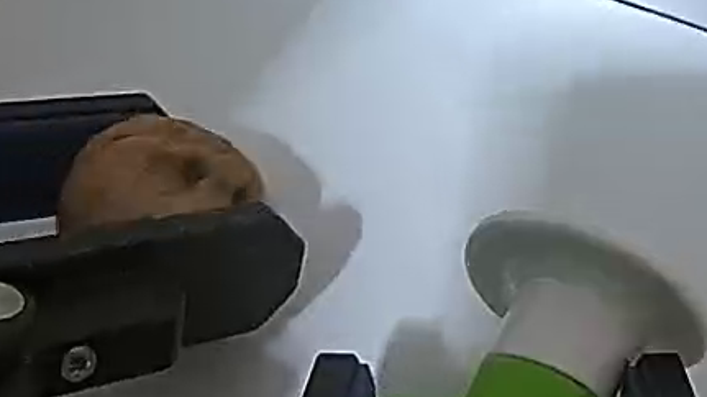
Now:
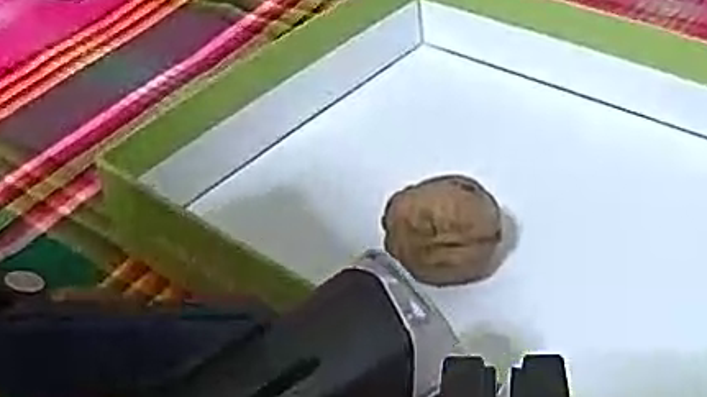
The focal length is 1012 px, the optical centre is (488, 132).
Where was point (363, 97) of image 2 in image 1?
out of view
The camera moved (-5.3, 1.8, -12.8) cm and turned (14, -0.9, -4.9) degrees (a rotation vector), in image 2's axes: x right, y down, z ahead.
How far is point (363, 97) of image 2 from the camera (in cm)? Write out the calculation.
Match in image 1: out of view, so can't triangulate
Depth: about 35.5 cm
